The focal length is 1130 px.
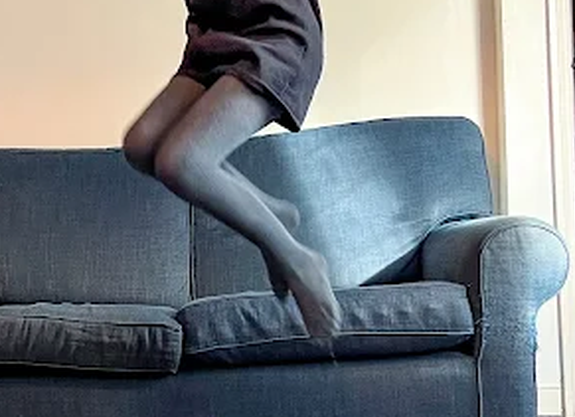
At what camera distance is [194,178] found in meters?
1.72

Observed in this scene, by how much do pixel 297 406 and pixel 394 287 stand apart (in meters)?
0.40

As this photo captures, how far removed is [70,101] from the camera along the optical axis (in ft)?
12.9

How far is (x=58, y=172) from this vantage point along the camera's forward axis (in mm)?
3582

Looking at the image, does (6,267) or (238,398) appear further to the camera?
(6,267)

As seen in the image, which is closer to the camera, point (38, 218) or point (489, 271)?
point (489, 271)

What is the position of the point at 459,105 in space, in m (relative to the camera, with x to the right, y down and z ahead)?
(0.59, -0.35, 3.93)

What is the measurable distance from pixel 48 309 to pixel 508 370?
1.22 meters

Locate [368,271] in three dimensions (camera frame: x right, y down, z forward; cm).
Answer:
(24, 19, 342)

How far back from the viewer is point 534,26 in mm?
3834

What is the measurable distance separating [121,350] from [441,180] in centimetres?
122

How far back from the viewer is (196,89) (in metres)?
1.90

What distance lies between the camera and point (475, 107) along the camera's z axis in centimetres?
394

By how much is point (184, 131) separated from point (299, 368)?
4.34 ft

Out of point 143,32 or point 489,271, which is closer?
point 489,271

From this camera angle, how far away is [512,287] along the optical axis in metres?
2.92

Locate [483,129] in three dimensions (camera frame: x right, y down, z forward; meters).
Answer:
(0.67, -0.27, 3.94)

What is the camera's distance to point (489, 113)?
12.9 ft

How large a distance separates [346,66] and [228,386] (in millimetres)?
1428

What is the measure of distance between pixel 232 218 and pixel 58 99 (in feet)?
7.53

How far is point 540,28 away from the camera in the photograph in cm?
384
